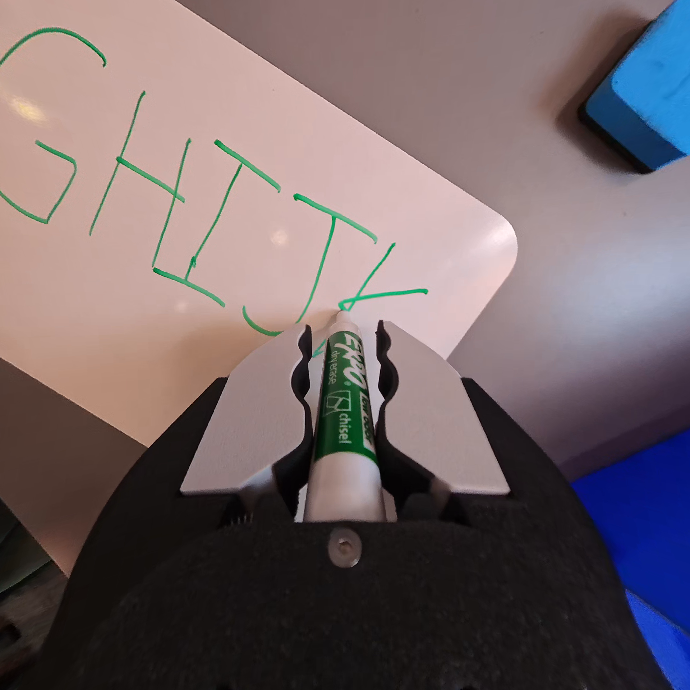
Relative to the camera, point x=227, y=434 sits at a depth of 7.5 centimetres.
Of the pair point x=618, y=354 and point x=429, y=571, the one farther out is point x=618, y=354.
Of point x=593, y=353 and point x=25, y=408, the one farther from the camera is point x=25, y=408.
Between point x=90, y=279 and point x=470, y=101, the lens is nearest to point x=470, y=101.
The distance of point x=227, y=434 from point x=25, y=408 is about 21.9 centimetres.
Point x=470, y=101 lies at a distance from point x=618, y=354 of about 15.3 centimetres.
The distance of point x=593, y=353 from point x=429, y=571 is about 16.9 centimetres.
